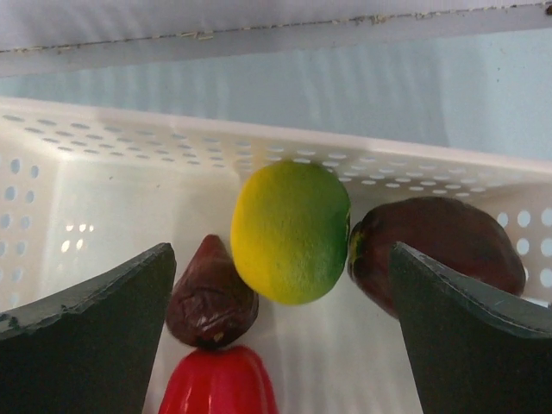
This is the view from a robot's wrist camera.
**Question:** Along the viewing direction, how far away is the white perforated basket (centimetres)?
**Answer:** 23.0

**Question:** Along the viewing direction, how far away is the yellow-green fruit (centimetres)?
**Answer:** 17.3

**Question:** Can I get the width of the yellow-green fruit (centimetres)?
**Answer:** 5.7

